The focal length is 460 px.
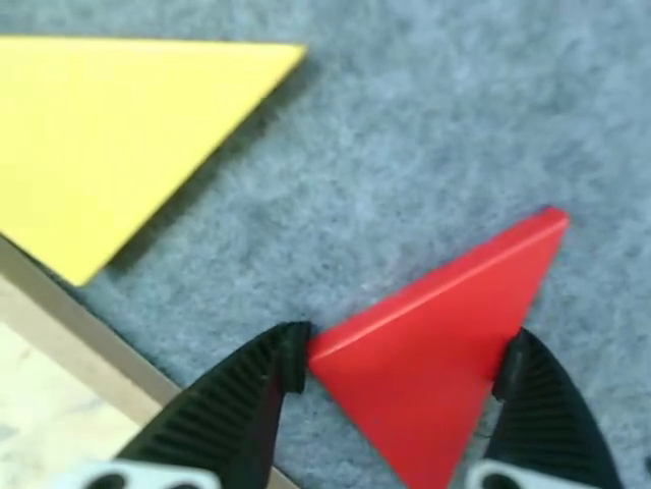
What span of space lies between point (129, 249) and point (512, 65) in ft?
0.299

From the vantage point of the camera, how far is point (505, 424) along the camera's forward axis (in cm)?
8.9

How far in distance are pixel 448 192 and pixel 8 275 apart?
9.7 cm

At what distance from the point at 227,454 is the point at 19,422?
0.262 feet

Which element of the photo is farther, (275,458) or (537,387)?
(275,458)

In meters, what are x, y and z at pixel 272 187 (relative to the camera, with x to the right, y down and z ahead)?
(-0.014, -0.012, 0.100)

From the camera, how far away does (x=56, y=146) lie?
87 mm

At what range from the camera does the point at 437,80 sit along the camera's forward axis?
9.3 centimetres

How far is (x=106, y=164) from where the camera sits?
0.089m

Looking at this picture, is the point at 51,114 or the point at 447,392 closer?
the point at 51,114

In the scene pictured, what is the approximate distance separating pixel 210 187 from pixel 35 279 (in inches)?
1.77

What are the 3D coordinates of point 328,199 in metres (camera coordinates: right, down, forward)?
(-0.002, -0.010, 0.102)

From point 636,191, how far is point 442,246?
0.045 metres

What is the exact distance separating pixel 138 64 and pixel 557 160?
8.6cm

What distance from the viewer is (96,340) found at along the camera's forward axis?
10.8 centimetres

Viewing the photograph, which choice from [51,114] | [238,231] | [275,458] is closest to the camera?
[51,114]

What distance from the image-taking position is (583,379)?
5.00 inches

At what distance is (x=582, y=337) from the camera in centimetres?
12.1

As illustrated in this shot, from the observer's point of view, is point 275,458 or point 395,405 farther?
point 275,458

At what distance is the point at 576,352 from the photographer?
0.123m

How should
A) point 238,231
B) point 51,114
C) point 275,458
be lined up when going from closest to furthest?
point 51,114, point 238,231, point 275,458

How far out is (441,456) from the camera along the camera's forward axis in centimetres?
12.7

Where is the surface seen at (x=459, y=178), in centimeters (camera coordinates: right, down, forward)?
(2.7, -1.5, 10.1)
